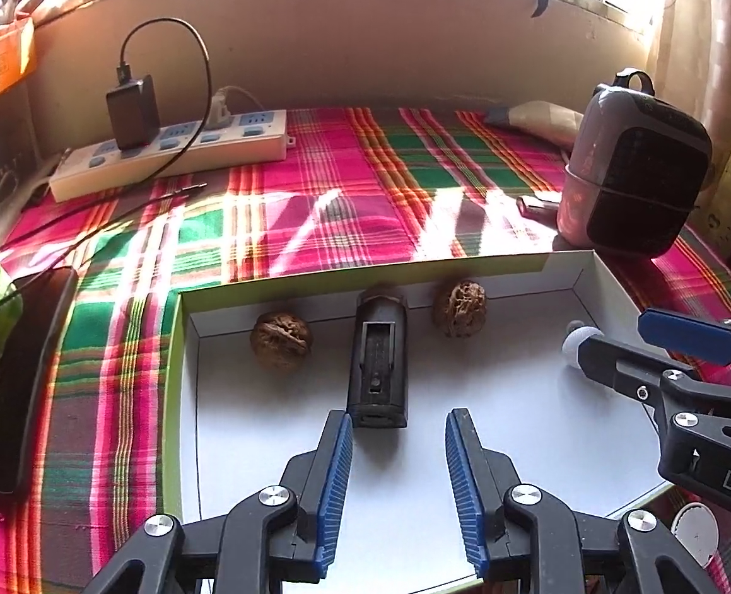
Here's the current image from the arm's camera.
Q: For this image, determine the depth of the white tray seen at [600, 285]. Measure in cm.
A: 20.9 cm.
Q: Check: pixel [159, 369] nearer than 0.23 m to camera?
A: Yep.
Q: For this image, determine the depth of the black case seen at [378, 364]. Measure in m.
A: 0.168 m.
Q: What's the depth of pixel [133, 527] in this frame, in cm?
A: 12.6 cm.
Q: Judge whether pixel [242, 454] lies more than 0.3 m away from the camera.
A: Nope.
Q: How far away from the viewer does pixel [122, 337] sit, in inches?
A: 7.7 in.
